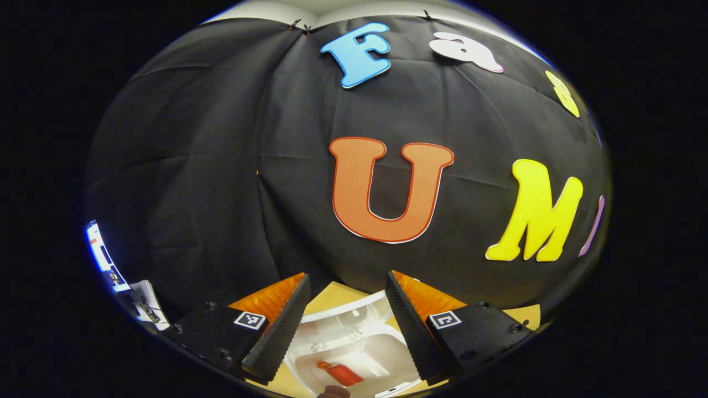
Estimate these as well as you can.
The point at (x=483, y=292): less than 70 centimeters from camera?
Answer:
yes
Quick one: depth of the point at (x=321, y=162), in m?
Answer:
Depth: 0.482 meters.
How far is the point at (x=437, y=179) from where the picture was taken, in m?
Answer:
About 0.371 meters from the camera.
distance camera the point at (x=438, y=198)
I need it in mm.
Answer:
I'd say 377 millimeters.
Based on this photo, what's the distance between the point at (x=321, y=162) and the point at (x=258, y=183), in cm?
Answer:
It comes to 27.1 centimeters.
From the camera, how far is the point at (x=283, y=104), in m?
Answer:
0.483 meters.
